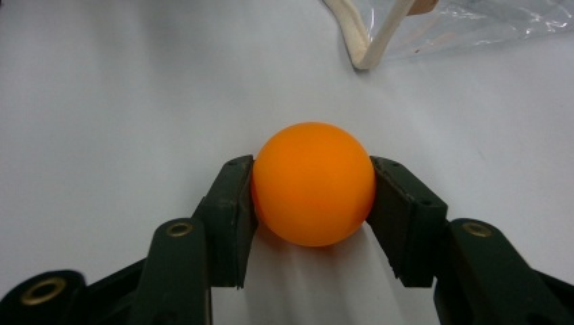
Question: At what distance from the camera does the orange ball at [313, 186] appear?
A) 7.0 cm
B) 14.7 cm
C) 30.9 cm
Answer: A

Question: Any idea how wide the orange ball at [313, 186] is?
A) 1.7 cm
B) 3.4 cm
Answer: B

